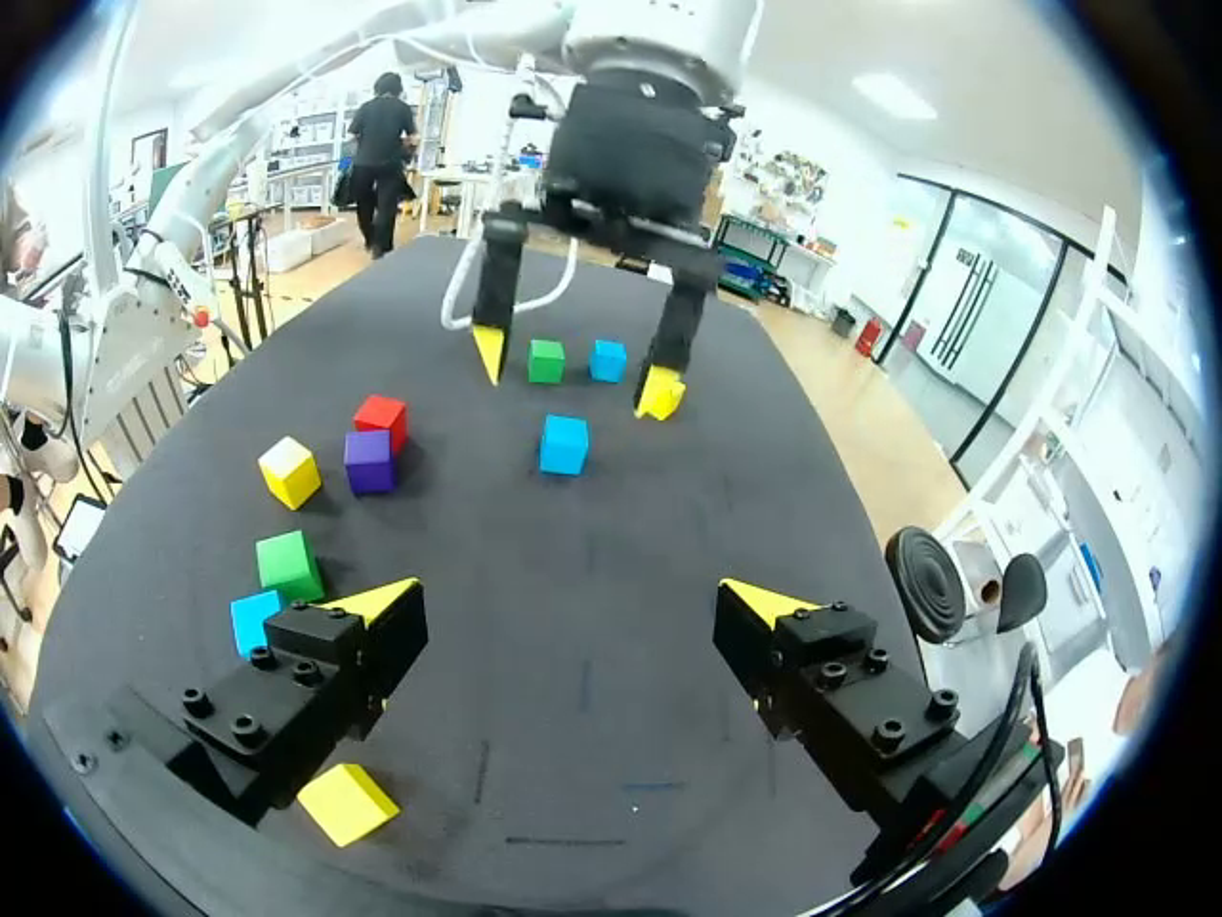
A straight line from the green cube near (287, 558) to the blue cube near (566, 434) would be 201 mm long.
A straight line from the red cube near (379, 411) to the yellow cube near (291, 469) would be 78 mm long.
The real width of the blue cube near (566, 434) is roughly 32 mm.
Comparing the yellow cube near (291, 469) and the red cube near (379, 411), the smaller distance from the camera belongs to the yellow cube.
In this image, the depth of the blue cube near (566, 434) is roughly 288 mm.
